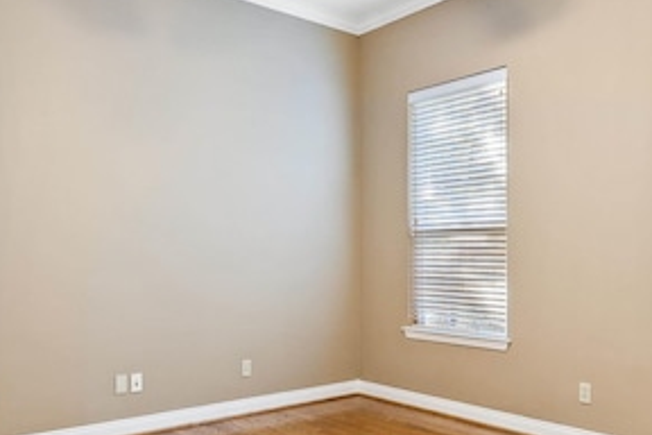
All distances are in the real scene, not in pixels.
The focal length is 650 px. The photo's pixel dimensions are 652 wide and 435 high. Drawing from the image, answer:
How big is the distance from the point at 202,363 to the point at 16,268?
1350 millimetres

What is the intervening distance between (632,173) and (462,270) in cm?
136

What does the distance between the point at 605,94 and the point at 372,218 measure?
212 cm

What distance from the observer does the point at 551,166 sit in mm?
3986

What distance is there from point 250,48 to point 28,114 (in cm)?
165

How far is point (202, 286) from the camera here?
444 cm

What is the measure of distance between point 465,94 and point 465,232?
97 centimetres

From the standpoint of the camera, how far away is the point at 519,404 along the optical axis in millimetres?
4071

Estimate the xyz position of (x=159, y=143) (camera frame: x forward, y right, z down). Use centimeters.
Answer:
(429, -107, -46)

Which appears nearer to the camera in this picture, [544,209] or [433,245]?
[544,209]

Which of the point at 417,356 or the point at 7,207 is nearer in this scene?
the point at 7,207

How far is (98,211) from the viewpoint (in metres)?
4.01

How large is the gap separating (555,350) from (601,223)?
2.69 ft

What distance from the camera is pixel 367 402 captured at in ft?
16.5

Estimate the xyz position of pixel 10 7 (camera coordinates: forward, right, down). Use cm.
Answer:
(378, -176, -116)

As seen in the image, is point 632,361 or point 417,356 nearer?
point 632,361

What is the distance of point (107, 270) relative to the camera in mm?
4025

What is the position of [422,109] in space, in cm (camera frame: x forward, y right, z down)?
(493, 73, -79)

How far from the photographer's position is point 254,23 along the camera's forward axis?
4.82 metres

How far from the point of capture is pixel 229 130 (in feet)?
15.2

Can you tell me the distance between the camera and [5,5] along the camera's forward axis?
12.4 ft
